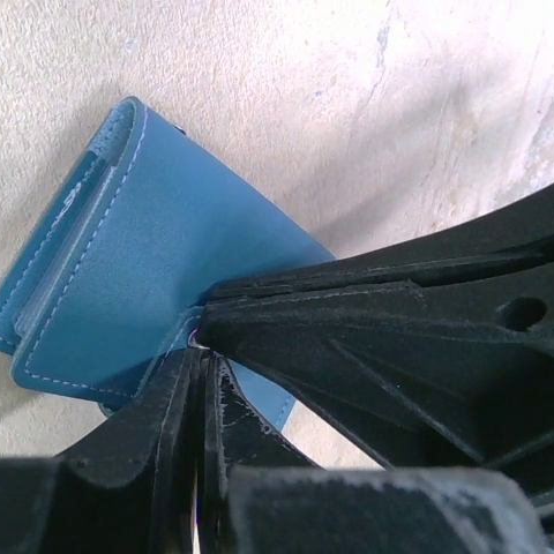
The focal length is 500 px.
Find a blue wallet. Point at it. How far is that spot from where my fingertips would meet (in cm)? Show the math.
Where the fingertips would meet: at (200, 363), depth ≈ 14.8 cm
Blue wallet: at (156, 227), depth ≈ 13.1 cm
Forward = object depth - fingertip depth = 13.1 - 14.8 = -1.7 cm
Right of the fingertips ≈ -1.1 cm
Down from the fingertips ≈ -3.8 cm
Total distance = √(forward² + right² + down²) = √((-1.7)² + (-1.1)² + (-3.8)²) = 4.3 cm
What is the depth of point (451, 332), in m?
0.107
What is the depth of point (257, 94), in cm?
15.8
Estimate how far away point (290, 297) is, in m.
0.133
